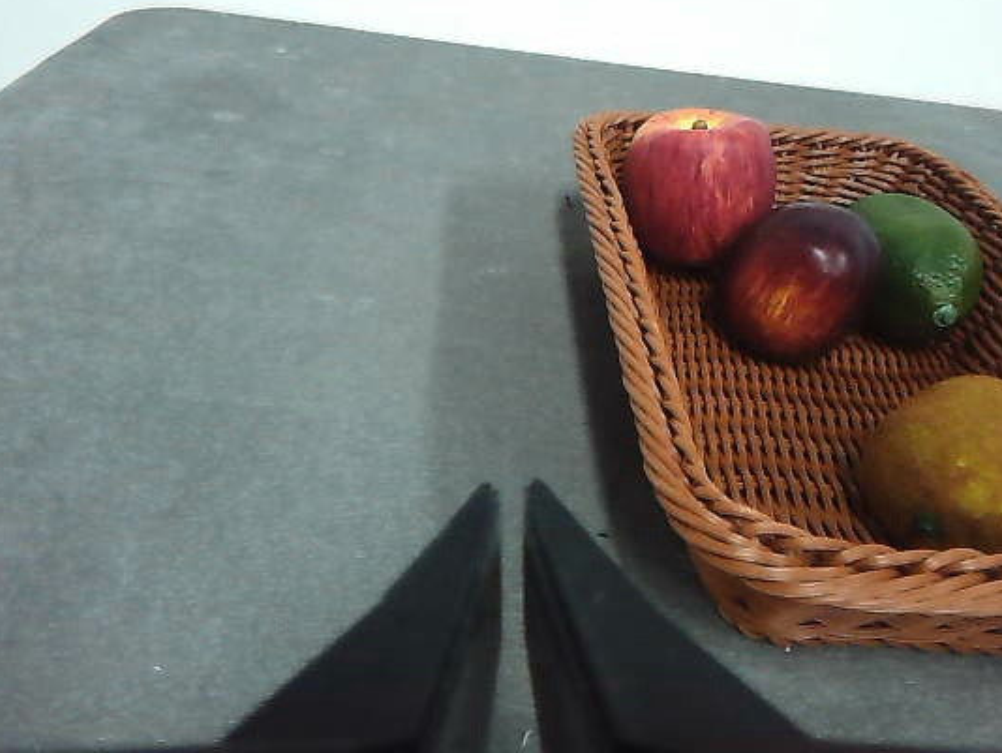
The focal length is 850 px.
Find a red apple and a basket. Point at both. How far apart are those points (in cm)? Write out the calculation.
Red apple: at (697, 179), depth ≈ 37.0 cm
Basket: at (747, 442), depth ≈ 31.2 cm
Offset across the image ≈ 10.5 cm
Depth offset = 37.0 - 31.2 = 5.8 cm
Straight-line distance = sqrt(offset across the image^2 + depth offset^2) = sqrt(10.5^2 + 5.8^2) = 12.0 cm
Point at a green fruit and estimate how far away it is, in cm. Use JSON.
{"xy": [931, 269], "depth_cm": 34.8}
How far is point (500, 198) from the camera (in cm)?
48.3
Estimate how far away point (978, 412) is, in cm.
26.4
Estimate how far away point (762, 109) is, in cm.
67.3
